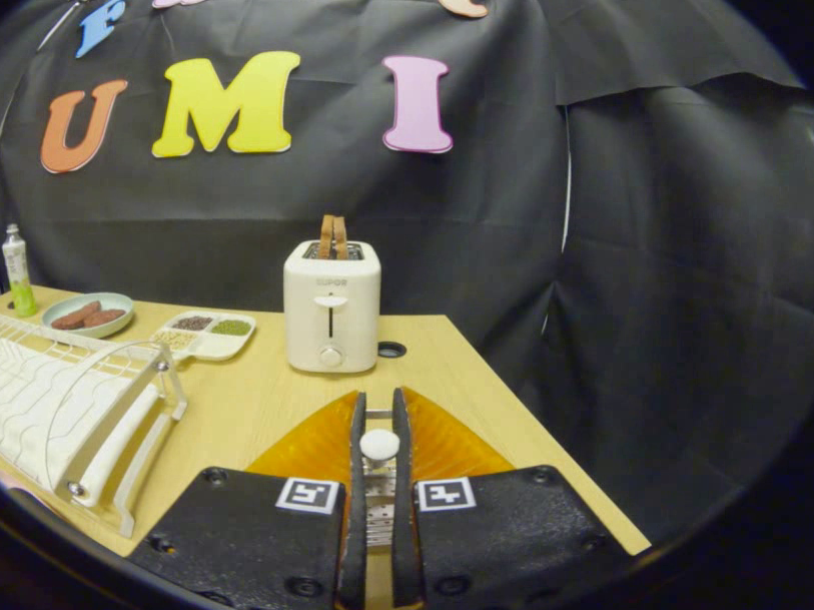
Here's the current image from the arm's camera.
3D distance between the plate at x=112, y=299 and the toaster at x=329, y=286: 0.549 meters.
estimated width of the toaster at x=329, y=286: 0.112 meters.
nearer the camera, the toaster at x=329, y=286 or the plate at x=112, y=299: The toaster.
